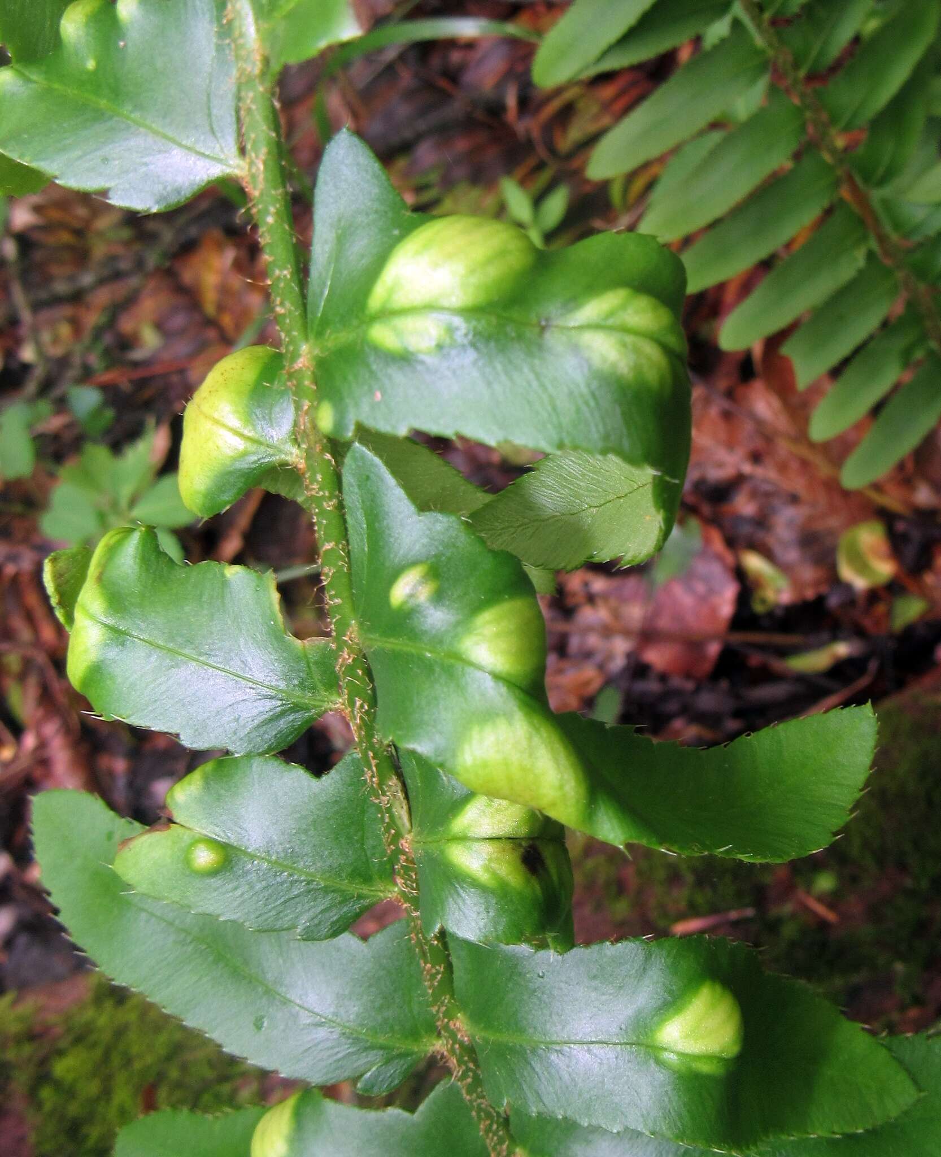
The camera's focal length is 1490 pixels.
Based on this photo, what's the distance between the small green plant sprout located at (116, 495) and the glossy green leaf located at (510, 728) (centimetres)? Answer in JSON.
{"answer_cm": 14.7}
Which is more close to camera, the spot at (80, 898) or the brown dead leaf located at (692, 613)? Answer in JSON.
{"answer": "spot at (80, 898)"}
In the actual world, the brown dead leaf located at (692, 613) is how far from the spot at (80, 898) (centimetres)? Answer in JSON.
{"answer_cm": 12.9}
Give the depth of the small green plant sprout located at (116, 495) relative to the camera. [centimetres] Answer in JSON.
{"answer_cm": 26.7}
